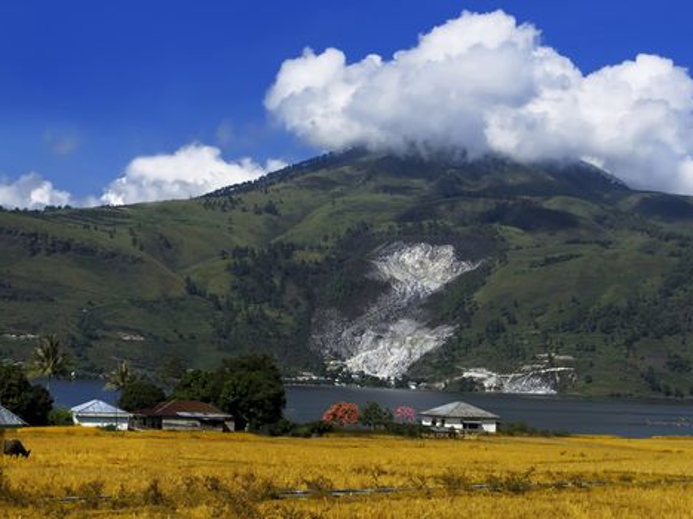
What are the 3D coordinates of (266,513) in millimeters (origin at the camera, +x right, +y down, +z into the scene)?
(-2368, 7626, 37330)

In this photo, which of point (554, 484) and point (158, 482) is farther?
point (554, 484)

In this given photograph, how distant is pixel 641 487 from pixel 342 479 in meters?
14.0

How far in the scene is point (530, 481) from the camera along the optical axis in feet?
189

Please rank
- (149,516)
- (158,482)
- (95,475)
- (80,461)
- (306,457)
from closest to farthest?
(149,516), (158,482), (95,475), (80,461), (306,457)

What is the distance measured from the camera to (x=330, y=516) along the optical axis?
36931 mm

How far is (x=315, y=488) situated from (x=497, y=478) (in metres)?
12.6

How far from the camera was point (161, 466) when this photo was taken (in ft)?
206

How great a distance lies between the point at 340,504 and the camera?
4162 cm

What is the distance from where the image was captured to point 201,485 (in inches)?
1837

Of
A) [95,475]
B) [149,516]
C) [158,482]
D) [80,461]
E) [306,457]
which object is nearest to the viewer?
[149,516]

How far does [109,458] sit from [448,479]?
22.3m

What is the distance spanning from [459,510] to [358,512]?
12.5ft

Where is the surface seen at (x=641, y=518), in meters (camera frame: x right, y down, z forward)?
(9.74, 8.57, 39.86)

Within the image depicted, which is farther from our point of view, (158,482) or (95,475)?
(95,475)

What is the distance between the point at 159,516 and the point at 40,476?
17.1 meters

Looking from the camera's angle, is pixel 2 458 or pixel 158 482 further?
pixel 2 458

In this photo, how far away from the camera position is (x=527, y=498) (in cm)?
4736

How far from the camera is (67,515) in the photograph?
36.4 meters

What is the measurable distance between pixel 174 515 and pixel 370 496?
36.9 ft

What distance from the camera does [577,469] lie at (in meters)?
70.3

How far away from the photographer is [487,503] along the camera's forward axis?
1728 inches

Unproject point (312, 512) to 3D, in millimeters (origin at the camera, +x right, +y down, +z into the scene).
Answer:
(-1028, 7820, 38346)
